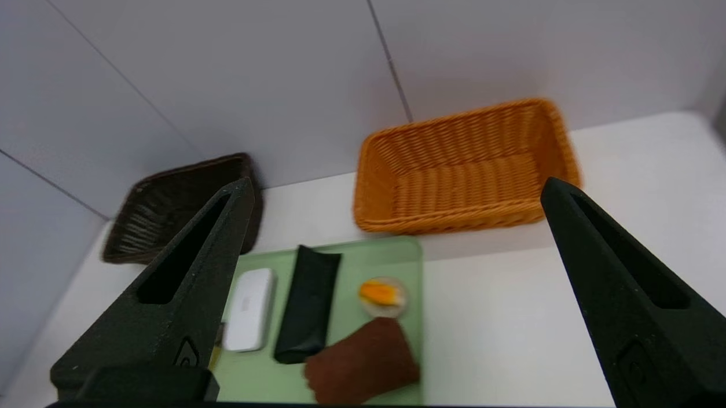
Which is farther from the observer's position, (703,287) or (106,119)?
(106,119)

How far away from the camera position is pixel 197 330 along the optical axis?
0.254 ft

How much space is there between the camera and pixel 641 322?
0.07 meters

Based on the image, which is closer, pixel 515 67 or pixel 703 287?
pixel 703 287

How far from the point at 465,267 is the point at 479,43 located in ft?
0.97

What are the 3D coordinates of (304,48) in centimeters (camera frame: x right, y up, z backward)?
(-8.0, 21.4, -51.8)

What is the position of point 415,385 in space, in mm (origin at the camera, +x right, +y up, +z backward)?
(62, -217, -445)

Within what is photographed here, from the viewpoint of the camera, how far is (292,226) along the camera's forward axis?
67.7 centimetres

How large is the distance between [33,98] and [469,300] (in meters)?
0.78

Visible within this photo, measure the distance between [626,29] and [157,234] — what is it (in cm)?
84.3

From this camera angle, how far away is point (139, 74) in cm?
57.9

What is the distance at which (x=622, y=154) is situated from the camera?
527 mm

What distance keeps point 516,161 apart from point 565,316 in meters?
0.25

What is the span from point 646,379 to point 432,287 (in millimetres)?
453

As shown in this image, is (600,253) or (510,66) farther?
(510,66)

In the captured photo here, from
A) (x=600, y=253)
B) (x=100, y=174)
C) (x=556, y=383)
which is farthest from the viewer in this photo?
(x=100, y=174)

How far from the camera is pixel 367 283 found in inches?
19.90

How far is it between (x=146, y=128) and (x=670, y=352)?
0.77 m

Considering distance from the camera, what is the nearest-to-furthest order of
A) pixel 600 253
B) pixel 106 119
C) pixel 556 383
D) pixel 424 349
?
pixel 600 253
pixel 556 383
pixel 424 349
pixel 106 119

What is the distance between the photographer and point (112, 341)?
0.206 ft

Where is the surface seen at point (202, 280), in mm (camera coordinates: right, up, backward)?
(-34, -16, -80)

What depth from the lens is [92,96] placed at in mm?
622

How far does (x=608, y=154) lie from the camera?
0.54m
